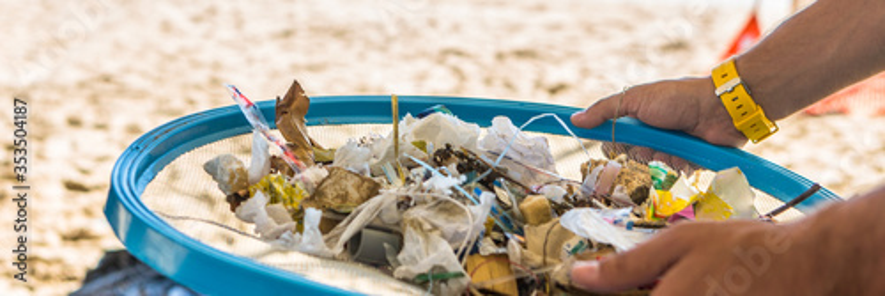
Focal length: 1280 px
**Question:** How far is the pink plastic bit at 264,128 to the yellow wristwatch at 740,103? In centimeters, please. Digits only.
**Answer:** 35.0

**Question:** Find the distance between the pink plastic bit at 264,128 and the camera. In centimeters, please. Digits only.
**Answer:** 88.3

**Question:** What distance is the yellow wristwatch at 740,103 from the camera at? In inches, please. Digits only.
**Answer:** 37.4

